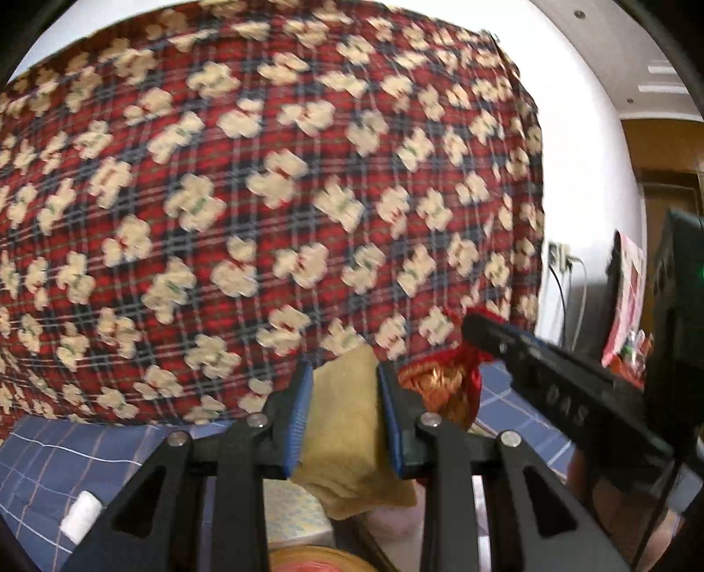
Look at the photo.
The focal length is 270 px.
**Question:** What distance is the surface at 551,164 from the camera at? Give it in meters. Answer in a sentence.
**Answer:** The distance between the lens and the surface at 551,164 is 0.559 meters.

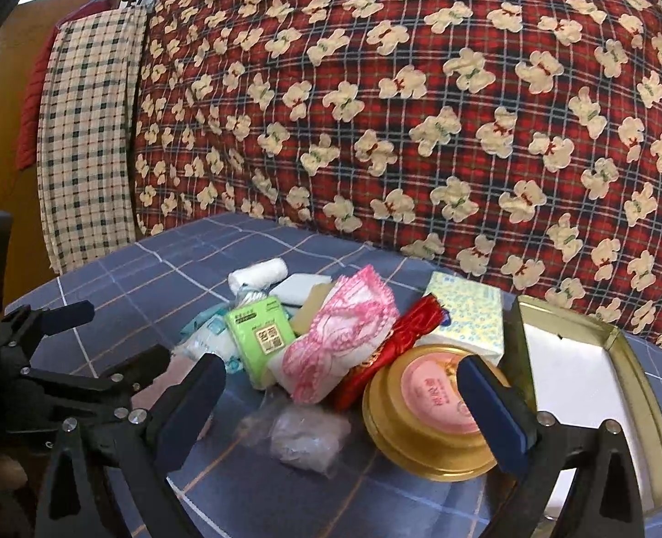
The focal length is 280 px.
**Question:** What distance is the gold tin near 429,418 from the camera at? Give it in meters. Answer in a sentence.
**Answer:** The distance between the lens and the gold tin near 429,418 is 0.146 meters.

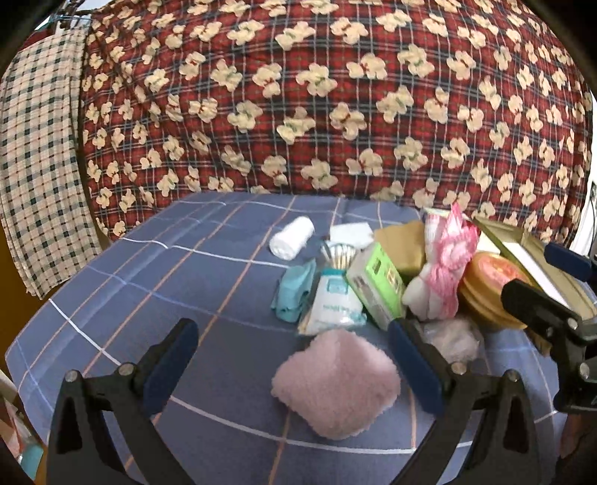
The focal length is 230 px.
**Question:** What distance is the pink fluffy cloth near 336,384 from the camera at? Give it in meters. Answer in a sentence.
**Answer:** The distance between the lens and the pink fluffy cloth near 336,384 is 0.116 meters.

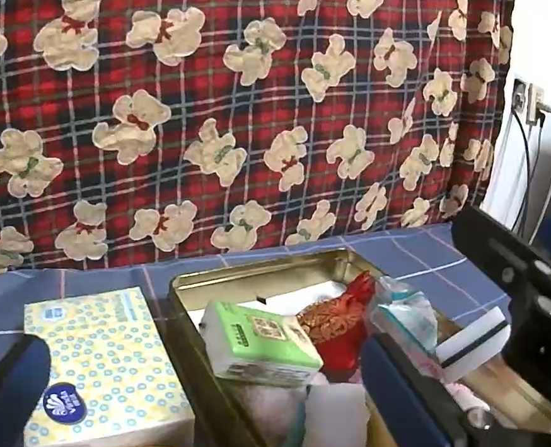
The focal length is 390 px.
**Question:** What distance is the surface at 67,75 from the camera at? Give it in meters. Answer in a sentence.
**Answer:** The distance between the lens and the surface at 67,75 is 0.278 meters.

